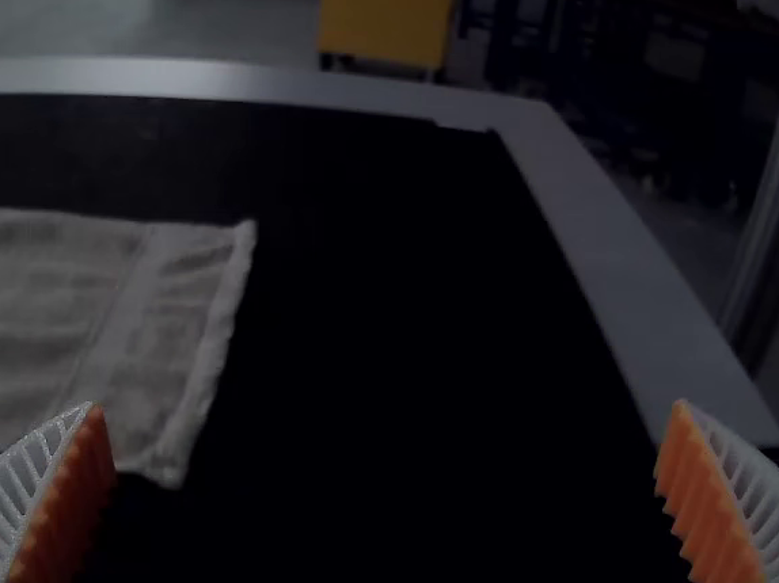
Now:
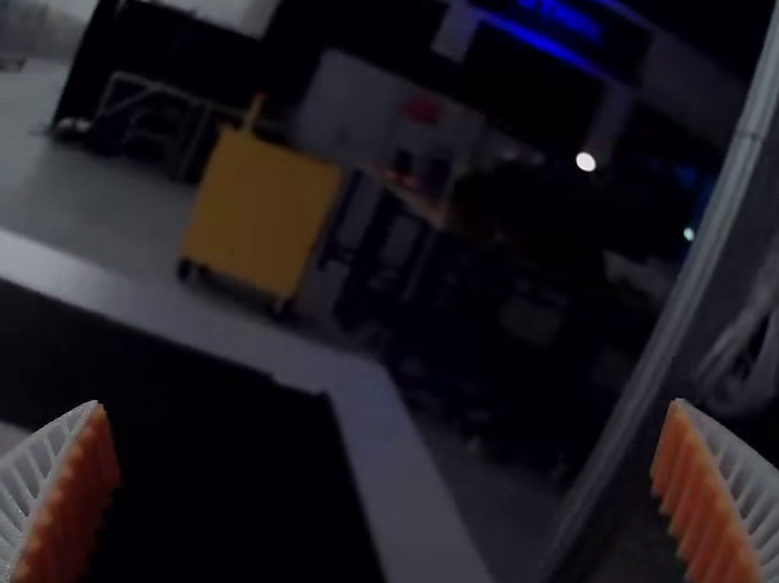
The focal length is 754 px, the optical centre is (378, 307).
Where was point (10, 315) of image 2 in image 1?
[142, 125]
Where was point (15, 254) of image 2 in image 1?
[138, 73]
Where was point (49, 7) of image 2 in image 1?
out of view
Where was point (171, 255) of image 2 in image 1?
[309, 50]
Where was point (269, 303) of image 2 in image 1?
[419, 75]
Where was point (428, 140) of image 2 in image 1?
out of view
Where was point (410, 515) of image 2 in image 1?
[603, 236]
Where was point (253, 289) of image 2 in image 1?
[399, 67]
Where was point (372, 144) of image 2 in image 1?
out of view
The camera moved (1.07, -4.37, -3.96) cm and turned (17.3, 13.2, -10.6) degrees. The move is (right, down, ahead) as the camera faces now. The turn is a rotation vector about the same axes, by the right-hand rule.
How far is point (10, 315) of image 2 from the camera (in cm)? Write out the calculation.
Same point in image 1: (142, 125)
Lens distortion: too large to triangulate
Depth ≈ 76.2 cm
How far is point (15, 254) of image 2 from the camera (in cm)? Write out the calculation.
Same point in image 1: (138, 73)
Lens distortion: too large to triangulate
Depth ≈ 99.5 cm
